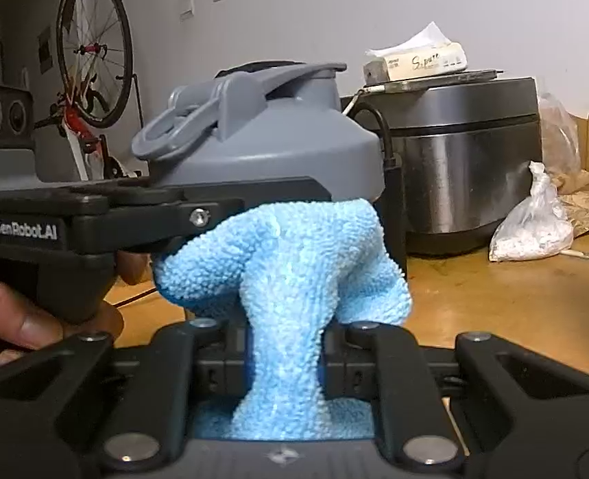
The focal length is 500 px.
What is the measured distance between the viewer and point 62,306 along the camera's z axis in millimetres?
212

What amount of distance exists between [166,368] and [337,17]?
1.335 m

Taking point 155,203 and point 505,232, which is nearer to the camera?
point 155,203

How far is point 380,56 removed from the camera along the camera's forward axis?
643 millimetres

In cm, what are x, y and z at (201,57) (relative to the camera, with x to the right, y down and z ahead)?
(-34.1, -66.2, 177.0)

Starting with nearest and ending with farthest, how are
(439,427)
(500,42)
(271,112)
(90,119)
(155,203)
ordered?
(439,427) → (155,203) → (271,112) → (500,42) → (90,119)

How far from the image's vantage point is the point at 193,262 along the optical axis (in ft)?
0.395

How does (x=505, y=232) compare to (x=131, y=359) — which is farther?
(x=505, y=232)

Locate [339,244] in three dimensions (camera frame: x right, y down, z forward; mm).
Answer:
(10, 1, 118)

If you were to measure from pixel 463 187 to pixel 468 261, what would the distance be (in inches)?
3.49

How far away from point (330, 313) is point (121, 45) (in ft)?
7.326

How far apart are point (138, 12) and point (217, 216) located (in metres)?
2.276

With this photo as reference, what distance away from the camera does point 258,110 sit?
7.18 inches

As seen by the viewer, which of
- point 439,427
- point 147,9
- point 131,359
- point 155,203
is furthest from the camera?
point 147,9

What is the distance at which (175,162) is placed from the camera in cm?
17.6

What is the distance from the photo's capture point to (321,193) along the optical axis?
163mm

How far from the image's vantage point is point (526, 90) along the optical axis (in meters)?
0.605

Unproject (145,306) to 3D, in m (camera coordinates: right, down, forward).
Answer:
(-0.161, 0.075, 0.538)

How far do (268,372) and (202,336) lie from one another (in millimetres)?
15

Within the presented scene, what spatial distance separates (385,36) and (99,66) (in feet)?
5.121

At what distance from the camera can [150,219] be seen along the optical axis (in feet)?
0.459

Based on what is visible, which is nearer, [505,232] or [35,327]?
[35,327]

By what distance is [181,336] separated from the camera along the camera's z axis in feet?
0.303
